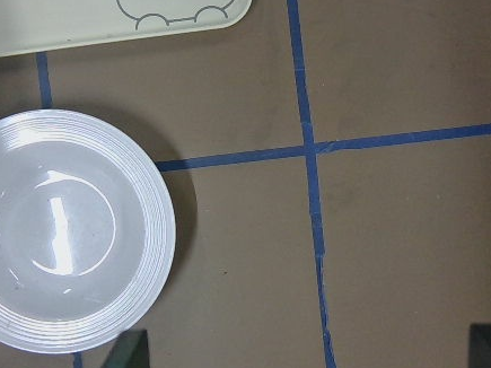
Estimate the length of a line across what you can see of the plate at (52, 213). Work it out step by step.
Physical size ≈ 22.2 cm
Edge pixels: (52, 110), (52, 352)
Apparent size = 352 − 110 = 242 px
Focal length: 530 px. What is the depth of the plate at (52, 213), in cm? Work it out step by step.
Distance from the camera = focal length × physical size ÷ apparent size = 530 × 22.2 ÷ 242 = 48.6 cm
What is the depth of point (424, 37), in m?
0.499
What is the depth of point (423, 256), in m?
0.506
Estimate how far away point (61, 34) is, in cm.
49.7
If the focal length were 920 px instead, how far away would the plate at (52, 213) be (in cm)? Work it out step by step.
Distance from the camera = focal length × physical size ÷ apparent size = 920 × 22.2 ÷ 242 = 84.4 cm
